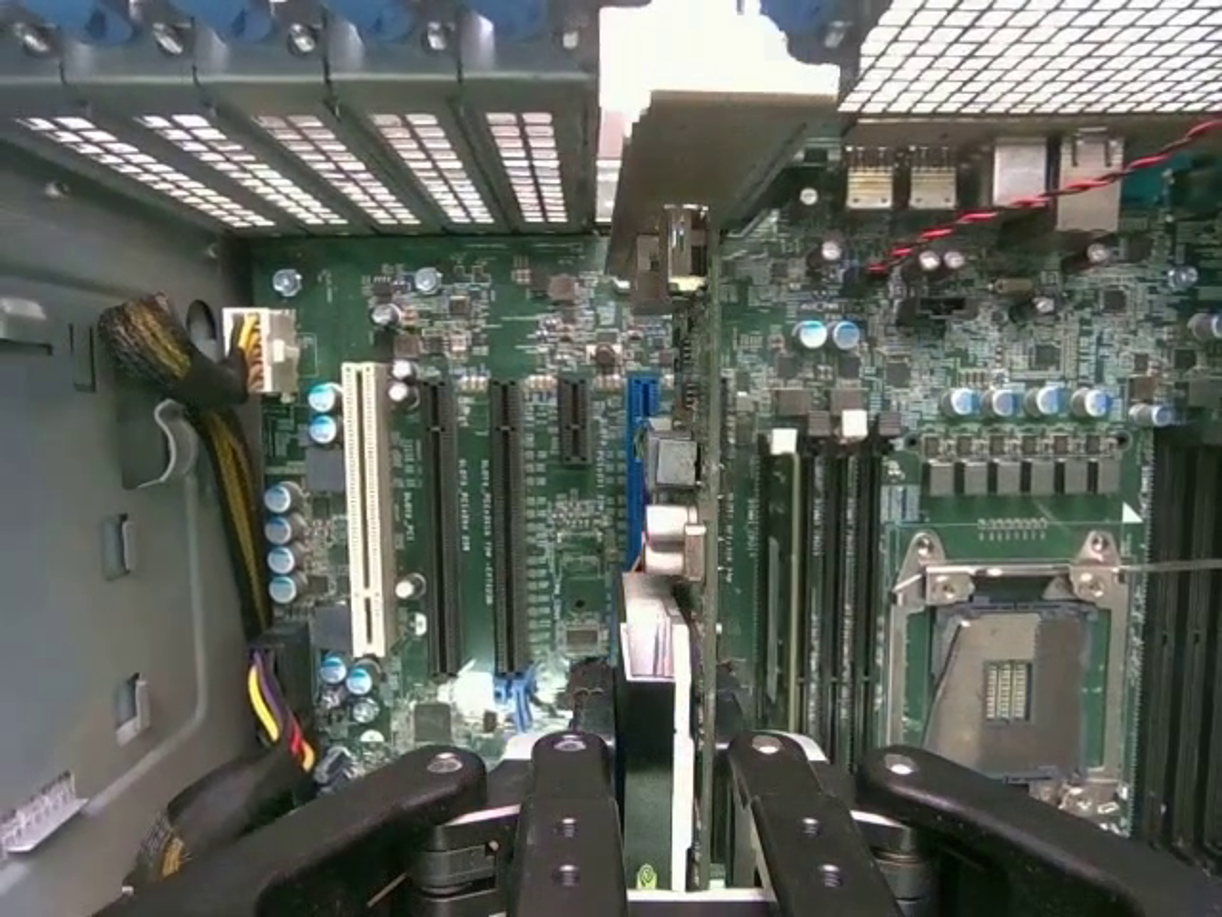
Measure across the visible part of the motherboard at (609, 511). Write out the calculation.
Actual size ~ 27.1 cm
Opposite edges: (270, 511), (1154, 511)
Size in the image = 1154 - 270 = 884 px
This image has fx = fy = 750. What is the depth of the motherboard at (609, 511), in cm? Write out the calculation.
Depth = focal length * actual size / size in the image = 750 * 27.1 / 884 = 23.0 cm
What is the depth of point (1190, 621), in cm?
23.2
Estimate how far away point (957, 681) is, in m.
0.235
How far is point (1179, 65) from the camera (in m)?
0.161
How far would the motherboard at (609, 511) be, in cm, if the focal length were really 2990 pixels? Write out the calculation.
Depth = focal length * actual size / size in the image = 2990 * 27.1 / 884 = 91.7 cm
